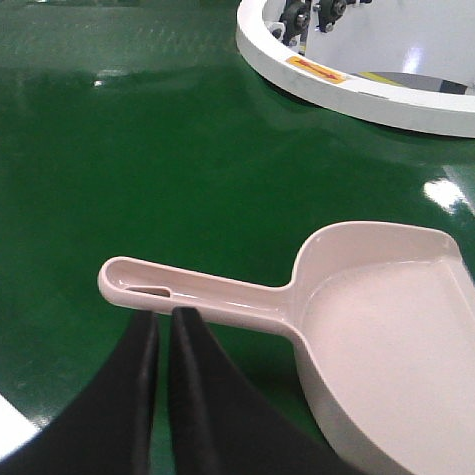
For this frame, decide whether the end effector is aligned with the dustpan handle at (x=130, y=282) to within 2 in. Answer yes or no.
No
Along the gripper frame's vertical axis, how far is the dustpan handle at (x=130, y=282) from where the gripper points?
Down by 75 mm
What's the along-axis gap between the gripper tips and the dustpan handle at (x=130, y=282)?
163 mm
